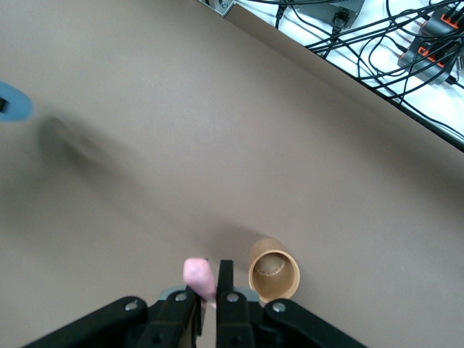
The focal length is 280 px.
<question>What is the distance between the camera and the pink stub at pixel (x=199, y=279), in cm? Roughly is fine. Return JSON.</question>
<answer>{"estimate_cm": 12}</answer>
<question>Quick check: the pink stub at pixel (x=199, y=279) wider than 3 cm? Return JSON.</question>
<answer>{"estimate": false}</answer>
